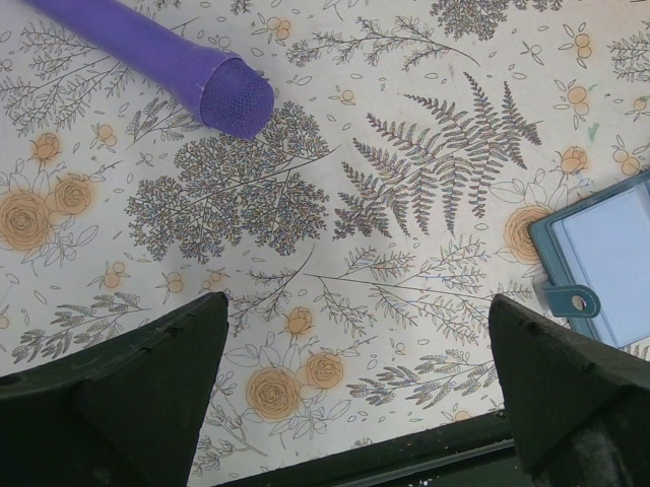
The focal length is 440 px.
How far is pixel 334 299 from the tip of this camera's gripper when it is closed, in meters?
0.160

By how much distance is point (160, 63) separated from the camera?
0.277 meters

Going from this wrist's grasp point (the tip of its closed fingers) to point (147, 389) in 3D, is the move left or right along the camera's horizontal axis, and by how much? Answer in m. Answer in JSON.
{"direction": "left", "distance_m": 0.048}

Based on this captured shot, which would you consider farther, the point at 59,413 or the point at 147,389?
the point at 147,389

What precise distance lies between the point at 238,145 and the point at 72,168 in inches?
4.81

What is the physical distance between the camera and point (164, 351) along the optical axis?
104mm

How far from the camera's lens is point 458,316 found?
29.7cm

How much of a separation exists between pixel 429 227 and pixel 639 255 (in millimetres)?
139

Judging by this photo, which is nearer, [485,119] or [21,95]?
[485,119]

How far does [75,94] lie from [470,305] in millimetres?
317

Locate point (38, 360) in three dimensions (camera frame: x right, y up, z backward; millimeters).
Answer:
(-210, -86, -336)

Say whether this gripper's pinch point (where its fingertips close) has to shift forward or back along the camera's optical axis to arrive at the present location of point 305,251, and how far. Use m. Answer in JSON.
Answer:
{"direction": "forward", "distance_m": 0.160}

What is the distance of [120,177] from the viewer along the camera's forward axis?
0.324m

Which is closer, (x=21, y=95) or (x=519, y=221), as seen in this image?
(x=519, y=221)

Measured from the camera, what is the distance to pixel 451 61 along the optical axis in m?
0.292

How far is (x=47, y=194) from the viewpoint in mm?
331

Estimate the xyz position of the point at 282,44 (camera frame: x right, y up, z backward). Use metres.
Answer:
(-0.029, 0.138, -0.306)

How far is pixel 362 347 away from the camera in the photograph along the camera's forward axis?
0.306 meters

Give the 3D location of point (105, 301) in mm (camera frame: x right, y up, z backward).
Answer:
(-158, -42, -328)

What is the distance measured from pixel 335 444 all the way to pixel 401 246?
150mm

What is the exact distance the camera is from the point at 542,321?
4.31 inches

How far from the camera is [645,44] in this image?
27.6 centimetres

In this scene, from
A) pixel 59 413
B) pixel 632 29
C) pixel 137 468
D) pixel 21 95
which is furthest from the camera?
pixel 21 95

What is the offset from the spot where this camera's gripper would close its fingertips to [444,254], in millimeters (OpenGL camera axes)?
(72, 13, -148)

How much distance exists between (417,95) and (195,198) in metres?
0.171

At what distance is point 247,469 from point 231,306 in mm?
120

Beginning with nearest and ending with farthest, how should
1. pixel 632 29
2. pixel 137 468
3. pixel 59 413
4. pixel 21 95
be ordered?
pixel 59 413, pixel 137 468, pixel 632 29, pixel 21 95
